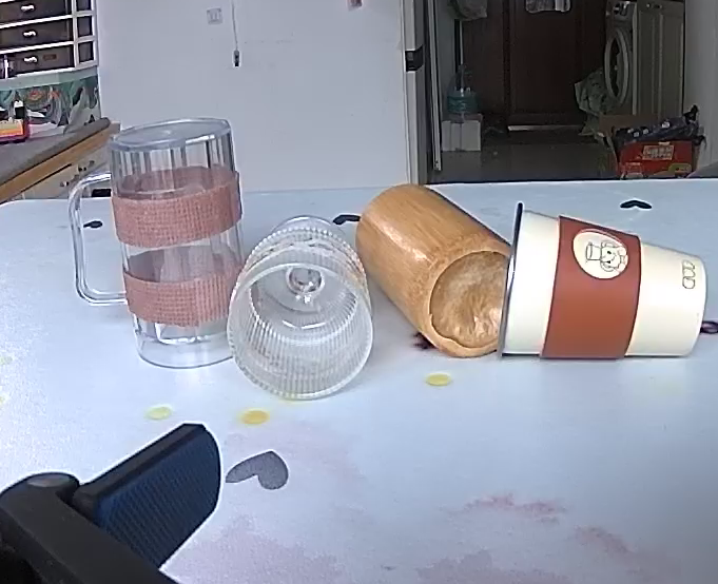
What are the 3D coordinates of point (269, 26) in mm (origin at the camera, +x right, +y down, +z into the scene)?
(-325, -897, 2578)

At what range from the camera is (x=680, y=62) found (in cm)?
292.3

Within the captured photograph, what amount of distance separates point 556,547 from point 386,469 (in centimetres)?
8.9

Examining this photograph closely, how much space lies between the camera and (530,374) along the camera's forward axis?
411 mm

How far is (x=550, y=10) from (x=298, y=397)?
14.488 ft

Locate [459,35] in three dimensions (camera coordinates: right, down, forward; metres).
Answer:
(0.543, -1.447, 4.248)

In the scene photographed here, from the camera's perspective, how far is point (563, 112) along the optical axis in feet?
14.81

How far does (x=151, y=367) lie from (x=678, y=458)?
29.5 centimetres

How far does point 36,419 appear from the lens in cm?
40.0

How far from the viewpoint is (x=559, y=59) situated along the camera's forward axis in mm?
4407

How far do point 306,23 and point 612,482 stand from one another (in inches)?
97.29

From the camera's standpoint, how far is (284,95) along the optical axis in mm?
2661

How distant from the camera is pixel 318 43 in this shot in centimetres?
258.3

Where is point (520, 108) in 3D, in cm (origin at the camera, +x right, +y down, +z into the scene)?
(95.0, -109.7, 452.9)

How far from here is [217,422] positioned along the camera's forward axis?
0.39m

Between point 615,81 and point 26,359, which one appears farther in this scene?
point 615,81

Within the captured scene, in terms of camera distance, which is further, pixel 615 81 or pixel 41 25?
pixel 615 81

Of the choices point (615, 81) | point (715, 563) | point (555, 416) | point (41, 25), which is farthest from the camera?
point (615, 81)

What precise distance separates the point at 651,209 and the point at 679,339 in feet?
0.99

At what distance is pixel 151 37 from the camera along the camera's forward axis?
2633mm

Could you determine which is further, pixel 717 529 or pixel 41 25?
pixel 41 25

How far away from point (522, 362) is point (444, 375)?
4.5 centimetres

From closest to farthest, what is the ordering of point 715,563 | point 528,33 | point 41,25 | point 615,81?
1. point 715,563
2. point 41,25
3. point 615,81
4. point 528,33
